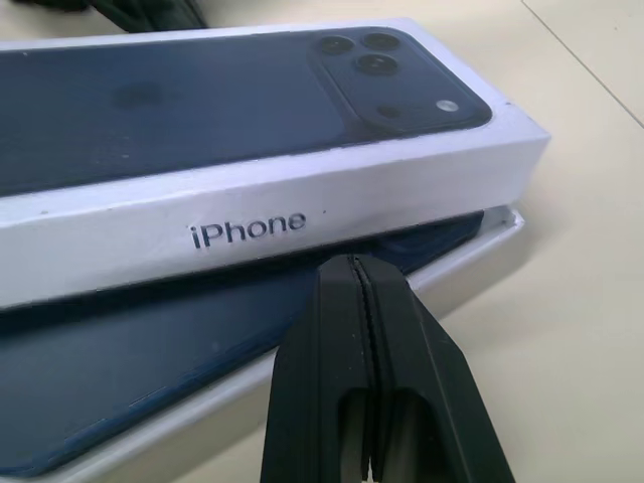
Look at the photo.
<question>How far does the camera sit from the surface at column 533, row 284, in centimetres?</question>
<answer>14.1 centimetres</answer>
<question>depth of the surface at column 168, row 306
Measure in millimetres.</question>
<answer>103 millimetres</answer>
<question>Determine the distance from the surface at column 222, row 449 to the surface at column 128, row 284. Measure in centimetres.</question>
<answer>5.1 centimetres</answer>
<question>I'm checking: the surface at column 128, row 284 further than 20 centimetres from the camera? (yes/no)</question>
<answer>no</answer>
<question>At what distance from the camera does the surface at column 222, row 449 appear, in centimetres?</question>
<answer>10.6 centimetres</answer>
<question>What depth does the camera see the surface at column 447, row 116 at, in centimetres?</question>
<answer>12.0 centimetres</answer>
